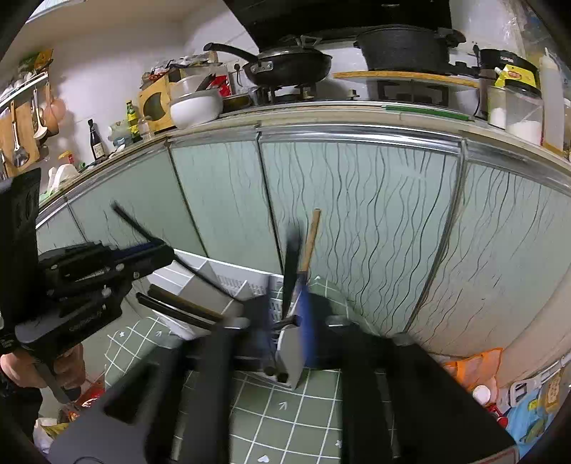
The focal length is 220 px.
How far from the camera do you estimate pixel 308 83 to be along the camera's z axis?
63.5cm

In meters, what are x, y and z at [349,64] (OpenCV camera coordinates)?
(0.287, -0.702, 0.719)

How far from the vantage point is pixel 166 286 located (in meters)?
0.255

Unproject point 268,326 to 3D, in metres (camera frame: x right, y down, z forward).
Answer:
(-0.006, 0.039, 0.081)

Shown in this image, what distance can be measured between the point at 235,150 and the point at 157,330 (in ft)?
1.600

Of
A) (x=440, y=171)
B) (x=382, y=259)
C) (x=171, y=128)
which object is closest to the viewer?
(x=440, y=171)

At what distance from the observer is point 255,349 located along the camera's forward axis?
0.226 feet

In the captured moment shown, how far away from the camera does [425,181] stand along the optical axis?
341 millimetres

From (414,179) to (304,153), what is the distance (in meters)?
0.237

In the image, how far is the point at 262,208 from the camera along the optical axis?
62.8cm

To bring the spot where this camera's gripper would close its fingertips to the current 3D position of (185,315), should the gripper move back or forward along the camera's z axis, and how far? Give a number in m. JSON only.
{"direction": "forward", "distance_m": 0.057}

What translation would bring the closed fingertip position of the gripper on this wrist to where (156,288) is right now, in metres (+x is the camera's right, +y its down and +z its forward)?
(-0.117, 0.018, 0.042)

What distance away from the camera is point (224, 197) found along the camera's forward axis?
2.286ft

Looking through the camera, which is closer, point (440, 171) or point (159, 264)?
point (159, 264)

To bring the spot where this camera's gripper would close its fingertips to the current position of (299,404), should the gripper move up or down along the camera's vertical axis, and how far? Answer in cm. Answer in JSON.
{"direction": "down", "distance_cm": 22.7}

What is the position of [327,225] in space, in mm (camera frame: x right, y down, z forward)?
(108, -8, 532)

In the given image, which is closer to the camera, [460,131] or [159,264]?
[159,264]

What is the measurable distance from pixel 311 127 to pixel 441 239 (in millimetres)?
359

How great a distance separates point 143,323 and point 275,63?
0.786 m

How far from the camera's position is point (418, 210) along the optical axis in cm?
37.8

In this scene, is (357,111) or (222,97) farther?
(222,97)

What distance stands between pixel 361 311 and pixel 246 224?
464 millimetres

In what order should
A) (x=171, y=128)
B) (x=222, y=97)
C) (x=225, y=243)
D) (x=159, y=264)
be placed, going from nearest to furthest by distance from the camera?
(x=159, y=264), (x=222, y=97), (x=225, y=243), (x=171, y=128)

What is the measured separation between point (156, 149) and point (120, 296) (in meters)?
0.771

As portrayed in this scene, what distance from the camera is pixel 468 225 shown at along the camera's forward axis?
31.1 centimetres

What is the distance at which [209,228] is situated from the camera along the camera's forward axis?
0.869 m

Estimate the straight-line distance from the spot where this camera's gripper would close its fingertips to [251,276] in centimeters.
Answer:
13.5
